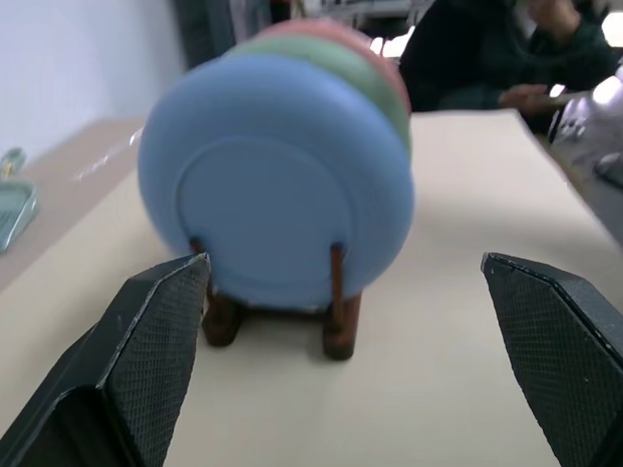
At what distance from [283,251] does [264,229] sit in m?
0.020

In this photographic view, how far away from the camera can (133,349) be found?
0.063m

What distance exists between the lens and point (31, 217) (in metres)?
0.491

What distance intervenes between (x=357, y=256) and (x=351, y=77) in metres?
0.120

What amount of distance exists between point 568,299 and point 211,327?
27.3cm

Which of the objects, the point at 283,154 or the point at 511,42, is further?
the point at 511,42

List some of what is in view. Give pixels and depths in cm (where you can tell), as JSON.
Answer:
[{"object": "seated person", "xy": [501, 50]}, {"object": "blue plate", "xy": [274, 195], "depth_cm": 23.9}]

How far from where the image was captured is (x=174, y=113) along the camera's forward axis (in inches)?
8.91

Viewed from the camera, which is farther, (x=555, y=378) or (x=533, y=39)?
(x=533, y=39)

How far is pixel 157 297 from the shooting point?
0.236 feet

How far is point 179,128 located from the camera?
227 millimetres

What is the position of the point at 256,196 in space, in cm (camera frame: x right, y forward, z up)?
(-3.4, 24.1, 2.2)

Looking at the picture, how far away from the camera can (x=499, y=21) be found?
33.97 inches

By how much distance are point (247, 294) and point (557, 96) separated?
3.102 ft

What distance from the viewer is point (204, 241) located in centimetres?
27.3

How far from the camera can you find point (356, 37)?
0.327 meters

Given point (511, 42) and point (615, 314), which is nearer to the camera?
point (615, 314)

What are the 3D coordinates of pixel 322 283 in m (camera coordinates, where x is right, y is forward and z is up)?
(0.007, 0.278, -0.035)
